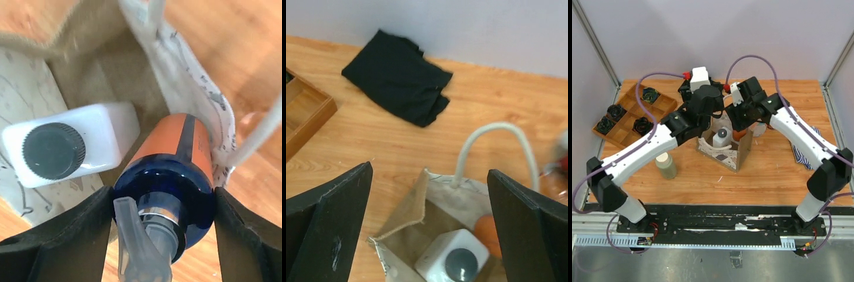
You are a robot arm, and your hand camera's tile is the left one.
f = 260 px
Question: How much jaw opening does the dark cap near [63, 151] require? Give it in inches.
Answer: 1.4

